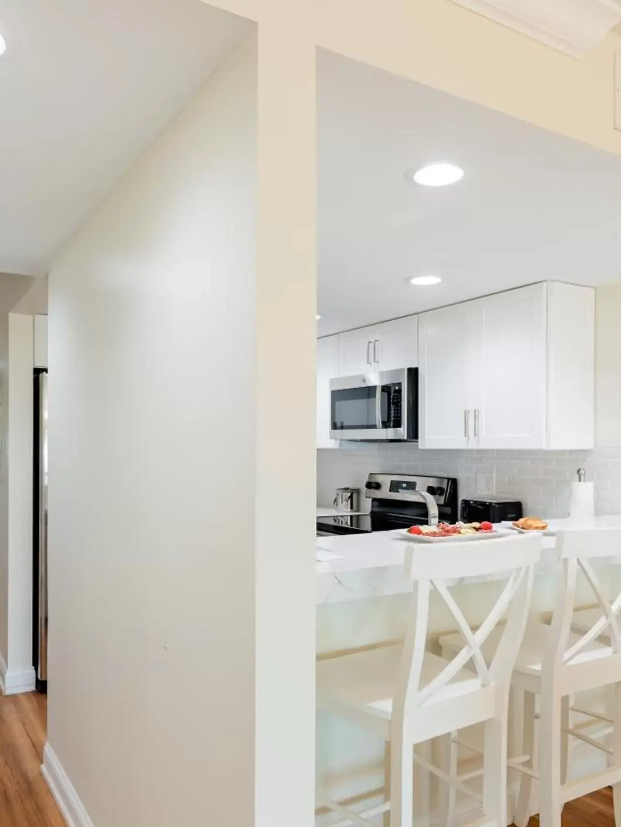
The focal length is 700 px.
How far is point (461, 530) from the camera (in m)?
2.555
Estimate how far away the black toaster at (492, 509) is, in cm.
364.1
